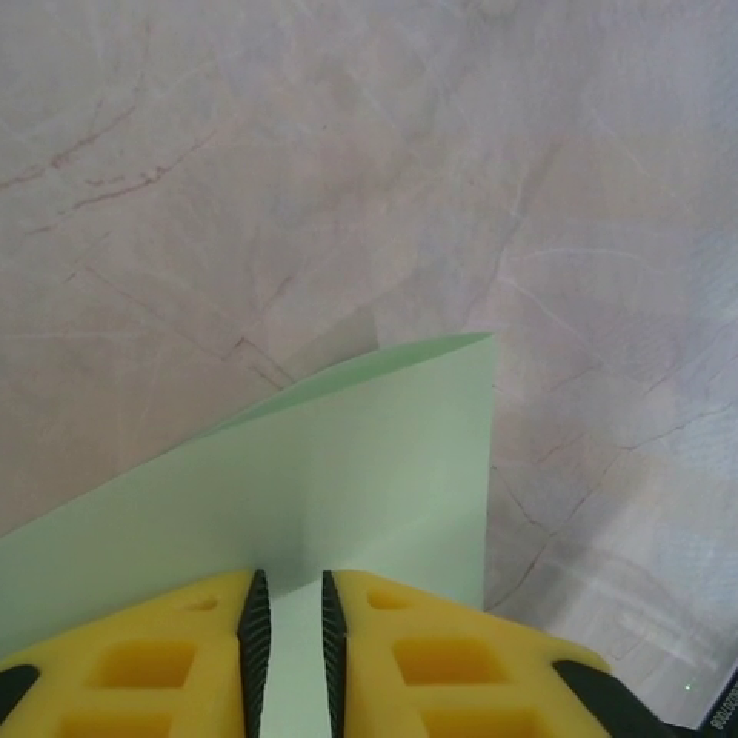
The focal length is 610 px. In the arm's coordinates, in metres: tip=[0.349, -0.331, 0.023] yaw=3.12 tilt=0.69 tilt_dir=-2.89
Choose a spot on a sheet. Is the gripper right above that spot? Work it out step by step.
Sheet: at (312, 477)
Spot straight below the gripper: (280, 590)
Offset right in the image ≈ 0.006 m
Offset up in the image ≈ 0.018 m
Image right, in the arm's axes = (cos(yaw), sin(yaw)) = (cos(3.12), sin(3.12)) = (-1.000, 0.022)
Image up, in the arm's axes = (-sin(yaw), cos(yaw)) = (-0.022, -1.000)
Move = offset right * image right + offset up * image up = 0.006 * (-1.000, 0.022) + 0.018 * (-0.022, -1.000) = (-0.006, -0.018) m
Target = tip + move = (0.349, -0.331) + (-0.006, -0.018) = (0.343, -0.349) m
Distance to move = sqrt((-0.006)^2 + (-0.018)^2) = 0.019 m
Lined up (within 0.02 m)? 0.019 < 0.02, so yes
